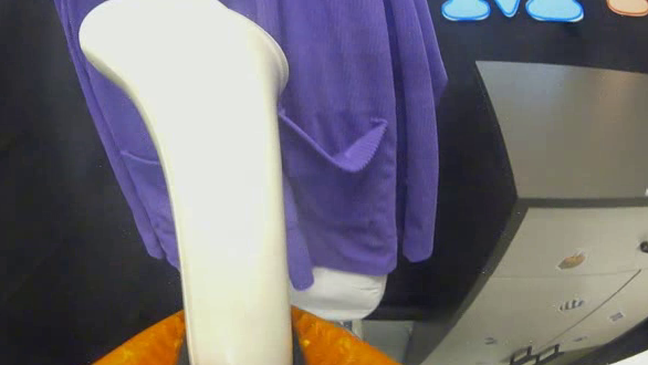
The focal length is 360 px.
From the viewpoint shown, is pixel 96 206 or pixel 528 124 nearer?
pixel 528 124

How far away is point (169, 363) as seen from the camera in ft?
0.303

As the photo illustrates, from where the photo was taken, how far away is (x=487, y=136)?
43.2 cm

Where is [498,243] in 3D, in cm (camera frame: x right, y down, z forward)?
(19.4, 7.8, 36.2)

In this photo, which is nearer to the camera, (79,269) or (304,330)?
(304,330)

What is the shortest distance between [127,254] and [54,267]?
0.806 feet

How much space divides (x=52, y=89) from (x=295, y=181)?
751 mm

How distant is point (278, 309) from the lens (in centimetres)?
10.8

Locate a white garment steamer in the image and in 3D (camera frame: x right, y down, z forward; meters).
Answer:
(219, 209), at (-0.031, 0.010, 0.105)

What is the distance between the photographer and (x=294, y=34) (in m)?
0.262

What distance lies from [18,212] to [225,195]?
32.95 inches

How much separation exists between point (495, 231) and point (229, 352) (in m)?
0.351

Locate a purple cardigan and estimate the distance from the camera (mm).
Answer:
[295,19], 254 mm

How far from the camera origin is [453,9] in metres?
0.710

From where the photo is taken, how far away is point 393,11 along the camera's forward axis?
0.262 meters

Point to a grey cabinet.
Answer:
(608, 209)

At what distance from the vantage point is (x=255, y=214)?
10.9cm

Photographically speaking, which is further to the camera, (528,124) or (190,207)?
(528,124)

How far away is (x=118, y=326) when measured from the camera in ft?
2.987

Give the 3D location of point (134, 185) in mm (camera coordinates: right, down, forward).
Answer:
(-234, 7, 408)
